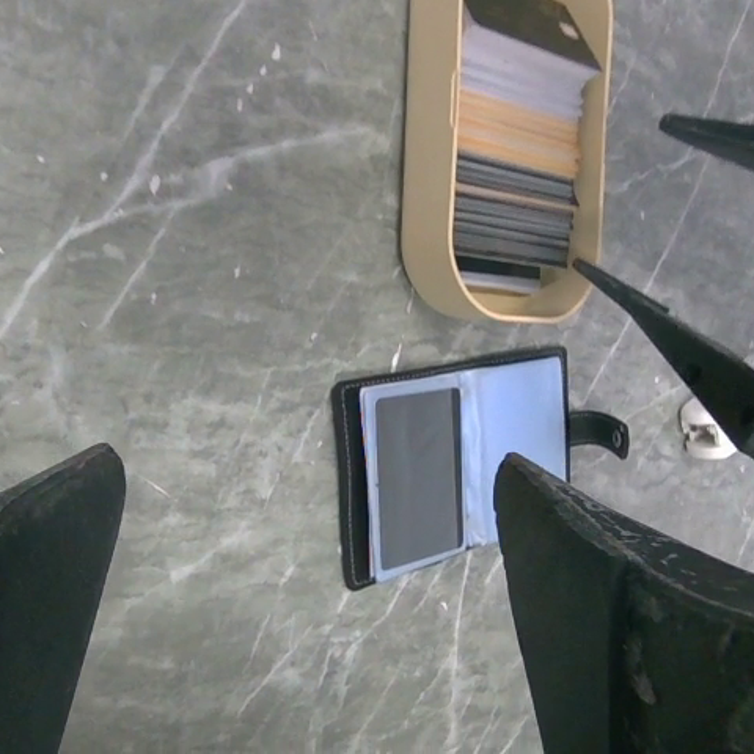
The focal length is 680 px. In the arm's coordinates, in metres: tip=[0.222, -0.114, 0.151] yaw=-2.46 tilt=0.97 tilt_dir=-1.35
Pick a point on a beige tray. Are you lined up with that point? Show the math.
Beige tray: at (550, 305)
Where the gripper would land if lowered straight down: (123, 405)
Error right in the picture ≈ 0.208 m
Error up in the picture ≈ 0.047 m
Picture right, in the arm's axes = (cos(yaw), sin(yaw)) = (cos(-2.46), sin(-2.46)) = (-0.777, -0.630)
Picture up, in the arm's axes = (-sin(yaw), cos(yaw)) = (0.630, -0.777)
Move = error right · picture right + error up · picture up = 0.208 · (-0.777, -0.630) + 0.047 · (0.630, -0.777) = (-0.132, -0.168) m
Goal = tip + move = (0.222, -0.114) + (-0.132, -0.168) = (0.090, -0.282) m
Length of the move = √((-0.132)² + (-0.168)²) = 0.214 m
Lined up (within 0.02 m)? 0.214 ≥ 0.02, so no
